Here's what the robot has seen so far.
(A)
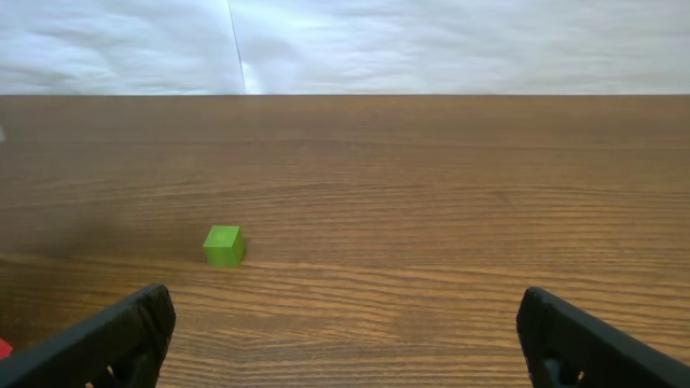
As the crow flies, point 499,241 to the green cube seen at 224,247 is 25.7 cm.
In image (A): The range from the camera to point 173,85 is 64.7 cm.
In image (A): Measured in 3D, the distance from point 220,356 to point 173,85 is 55.4 cm.
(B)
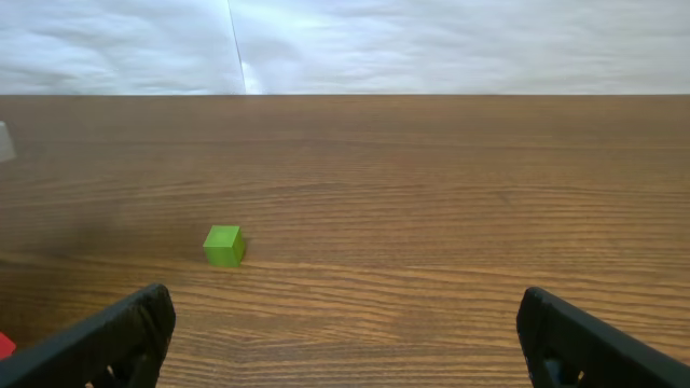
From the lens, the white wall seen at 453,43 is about 56.8 cm away.
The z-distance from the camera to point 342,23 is 55.9 cm.
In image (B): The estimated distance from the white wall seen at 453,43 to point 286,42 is 27.3 cm.
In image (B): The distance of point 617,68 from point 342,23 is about 45.8 cm.
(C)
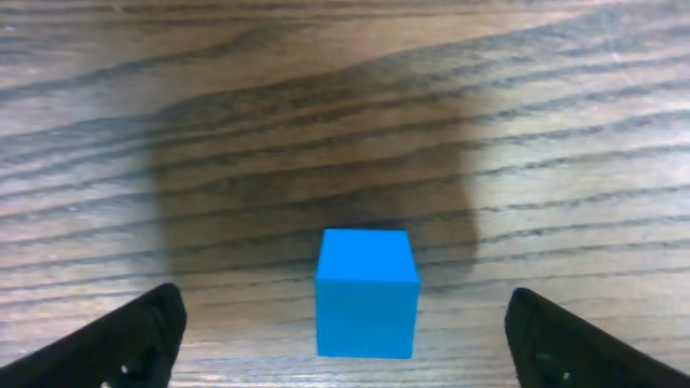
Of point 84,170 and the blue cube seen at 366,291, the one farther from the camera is point 84,170.
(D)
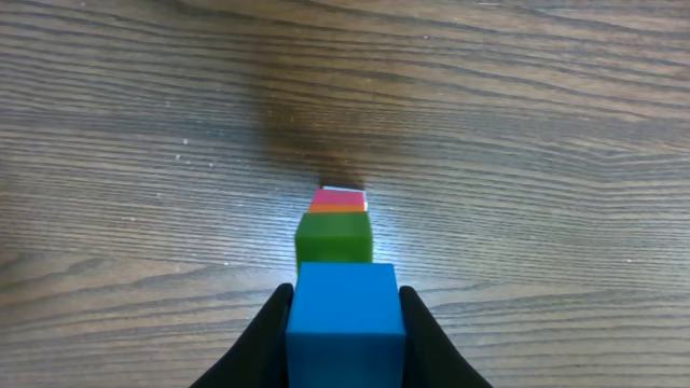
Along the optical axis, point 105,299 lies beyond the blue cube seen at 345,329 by 15.8 cm.
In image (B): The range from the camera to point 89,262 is 33.4 cm.
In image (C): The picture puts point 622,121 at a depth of 9.3 cm.
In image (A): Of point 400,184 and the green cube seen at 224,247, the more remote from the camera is point 400,184.
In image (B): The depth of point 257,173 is 44.5 cm.
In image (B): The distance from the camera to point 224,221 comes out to 37.6 cm.
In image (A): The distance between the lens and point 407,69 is 59.9 cm.
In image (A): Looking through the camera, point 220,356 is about 25.4 cm away.
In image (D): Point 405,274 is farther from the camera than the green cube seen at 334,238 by 11.1 cm.
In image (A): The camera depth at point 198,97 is 63.8 cm.
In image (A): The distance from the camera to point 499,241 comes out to 33.9 cm.
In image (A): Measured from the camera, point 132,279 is 31.3 cm away.
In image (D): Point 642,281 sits 23.2 cm from the camera.
